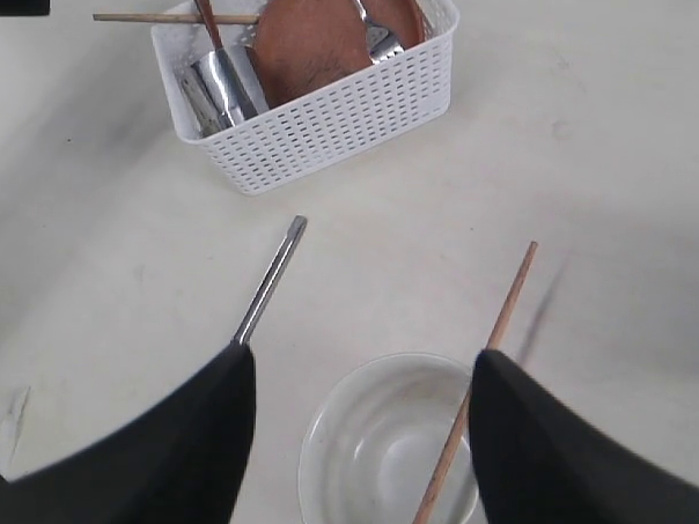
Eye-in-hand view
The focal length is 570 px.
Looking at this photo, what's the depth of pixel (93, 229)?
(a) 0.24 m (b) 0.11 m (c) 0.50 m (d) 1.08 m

c

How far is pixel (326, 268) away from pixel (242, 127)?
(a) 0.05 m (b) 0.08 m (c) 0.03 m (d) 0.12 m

d

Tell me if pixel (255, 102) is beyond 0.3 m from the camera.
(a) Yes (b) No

a

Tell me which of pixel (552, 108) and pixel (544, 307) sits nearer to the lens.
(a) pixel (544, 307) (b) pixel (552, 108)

a

